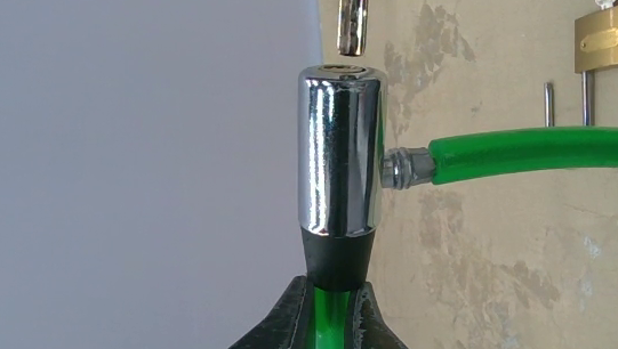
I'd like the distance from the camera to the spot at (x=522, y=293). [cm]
46.7cm
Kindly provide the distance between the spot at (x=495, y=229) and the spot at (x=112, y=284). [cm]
51.5cm
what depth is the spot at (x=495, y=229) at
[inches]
19.7in
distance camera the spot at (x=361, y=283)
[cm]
13.1cm
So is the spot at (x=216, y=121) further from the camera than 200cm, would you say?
no
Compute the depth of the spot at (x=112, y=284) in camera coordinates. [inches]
27.5in
